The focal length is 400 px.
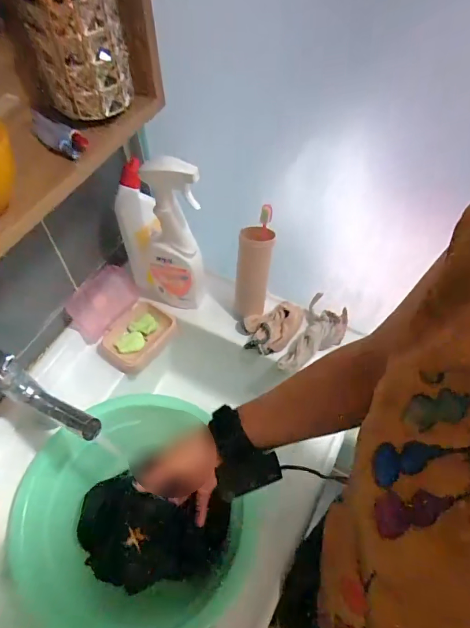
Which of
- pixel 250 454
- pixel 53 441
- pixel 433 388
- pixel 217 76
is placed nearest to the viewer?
pixel 433 388

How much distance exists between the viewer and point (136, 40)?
1.528 ft

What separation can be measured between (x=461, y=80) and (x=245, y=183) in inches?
10.38

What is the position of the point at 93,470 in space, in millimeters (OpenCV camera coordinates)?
(-234, 259, 619)

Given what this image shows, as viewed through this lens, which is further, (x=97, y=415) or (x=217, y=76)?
(x=97, y=415)

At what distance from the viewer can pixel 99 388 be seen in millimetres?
729

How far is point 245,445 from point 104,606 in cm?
32.7

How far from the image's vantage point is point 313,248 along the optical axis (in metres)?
0.680

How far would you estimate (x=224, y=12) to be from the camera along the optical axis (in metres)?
0.406

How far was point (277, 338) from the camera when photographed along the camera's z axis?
672mm

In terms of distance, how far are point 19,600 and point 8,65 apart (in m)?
0.638

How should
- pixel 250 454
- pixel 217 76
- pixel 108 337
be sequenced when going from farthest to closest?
1. pixel 108 337
2. pixel 217 76
3. pixel 250 454

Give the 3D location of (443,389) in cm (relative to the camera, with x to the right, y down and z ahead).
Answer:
(9.6, 3.6, 18.9)

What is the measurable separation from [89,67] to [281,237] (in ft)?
1.170

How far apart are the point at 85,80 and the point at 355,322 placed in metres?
0.540

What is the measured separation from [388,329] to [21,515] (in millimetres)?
555

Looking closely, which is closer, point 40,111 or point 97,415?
point 40,111

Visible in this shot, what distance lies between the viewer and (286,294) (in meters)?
0.730

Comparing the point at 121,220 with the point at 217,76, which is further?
the point at 121,220

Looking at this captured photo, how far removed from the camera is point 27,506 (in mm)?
541

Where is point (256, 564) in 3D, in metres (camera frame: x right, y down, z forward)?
(0.028, 0.315, 0.472)

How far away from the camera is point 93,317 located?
69.2 cm

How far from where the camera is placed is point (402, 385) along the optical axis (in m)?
0.214
